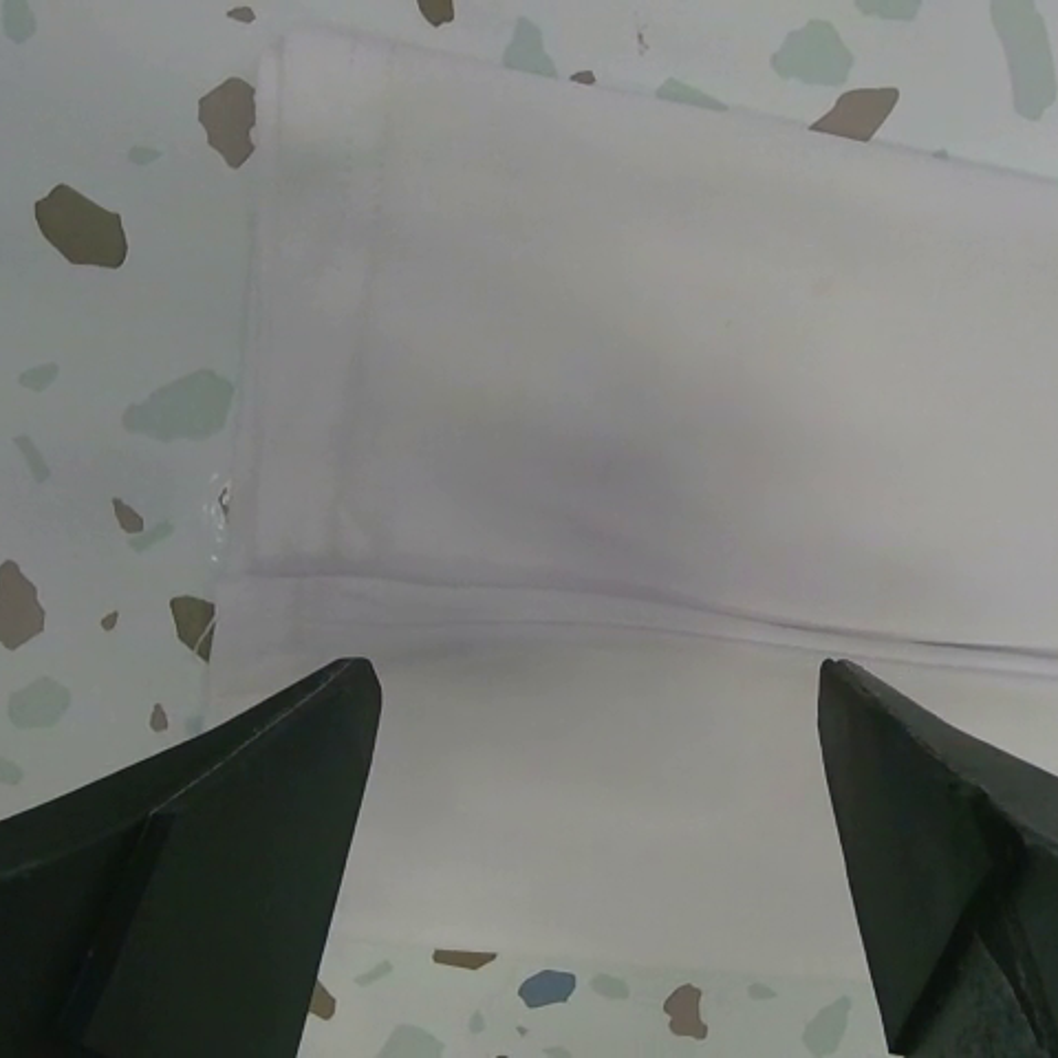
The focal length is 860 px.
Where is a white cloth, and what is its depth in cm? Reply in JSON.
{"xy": [651, 406], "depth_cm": 20.1}
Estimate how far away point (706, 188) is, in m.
0.19
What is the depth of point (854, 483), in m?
0.21
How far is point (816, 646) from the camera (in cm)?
22.0
